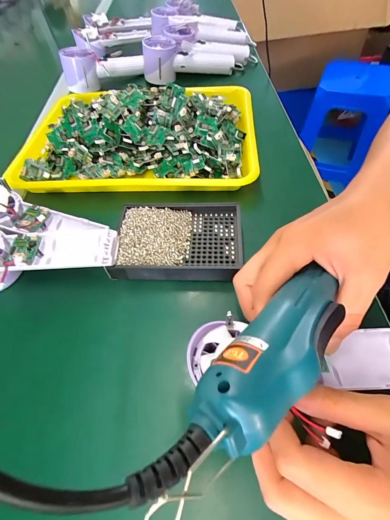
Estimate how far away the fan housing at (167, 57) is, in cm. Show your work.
Edges: (142, 60), (234, 60)
Physical size: about 18.1 cm
Apparent size = 234 - 142 = 92 px
Focal length: about 270 px
Depth = focal length * physical size / apparent size = 270 * 18.1 / 92 = 53.1 cm
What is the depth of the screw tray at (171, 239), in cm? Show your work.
Edges: (118, 242), (242, 242)
Physical size: about 13.4 cm
Apparent size = 242 - 118 = 124 px
Depth = focal length * physical size / apparent size = 270 * 13.4 / 124 = 29.2 cm
